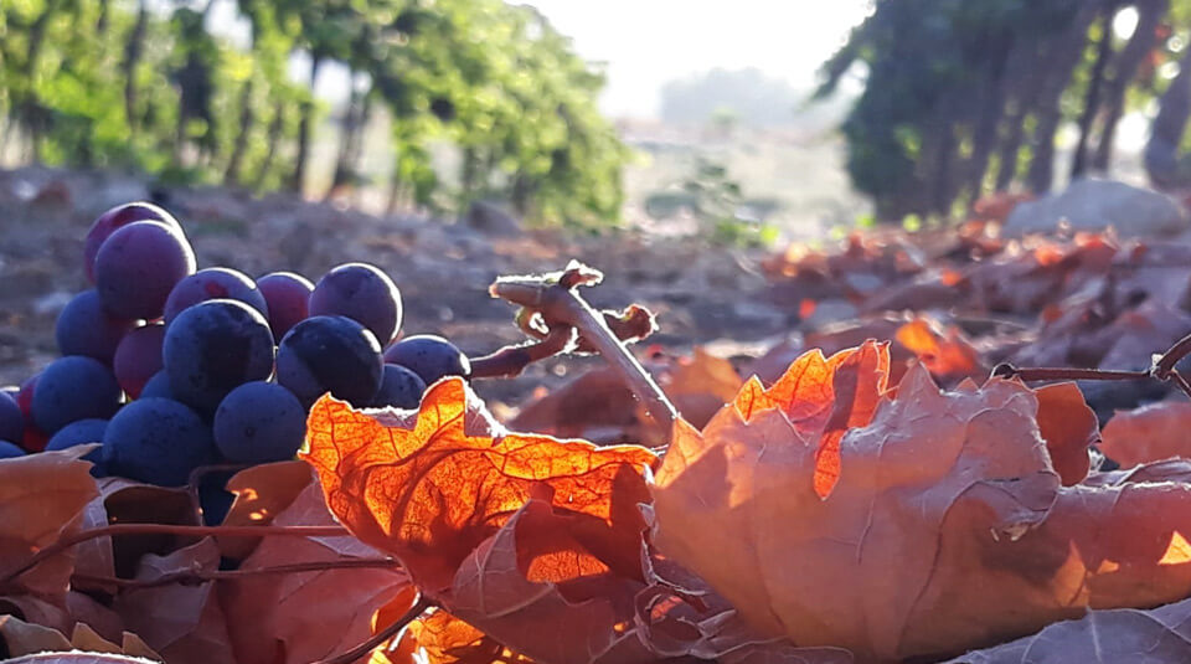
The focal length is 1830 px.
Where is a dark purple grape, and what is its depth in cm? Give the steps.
Location: (156, 442)
Opposite edges: (103, 441), (214, 443)
Apparent size = √((214 − 103)² + (443 − 441)²) = 111 px
Real size ≈ 1.9 cm
Distance = focal length × real size ÷ apparent size = 1830 × 1.9 ÷ 111 = 31.3 cm
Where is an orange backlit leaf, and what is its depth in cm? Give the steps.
Location: (463, 480)
Opposite edges: (304, 456), (646, 495)
Apparent size = √((646 − 304)² + (495 − 456)²) = 344 px
Real size ≈ 4.8 cm
Distance = focal length × real size ÷ apparent size = 1830 × 4.8 ÷ 344 = 25.5 cm
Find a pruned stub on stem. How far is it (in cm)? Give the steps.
Location: (576, 330)
Opposite edges: (489, 291), (675, 410)
Apparent size = √((675 − 489)² + (410 − 291)²) = 221 px
Real size ≈ 3.6 cm
Distance = focal length × real size ÷ apparent size = 1830 × 3.6 ÷ 221 = 29.8 cm
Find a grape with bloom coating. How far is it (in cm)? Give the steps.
Location: (216, 351)
Opposite edges: (170, 386), (263, 317)
Apparent size = √((263 − 170)² + (386 − 317)²) = 116 px
Real size ≈ 1.9 cm
Distance = focal length × real size ÷ apparent size = 1830 × 1.9 ÷ 116 = 30.0 cm
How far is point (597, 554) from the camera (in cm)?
26.1
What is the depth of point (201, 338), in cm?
30.4
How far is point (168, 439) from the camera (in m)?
0.307
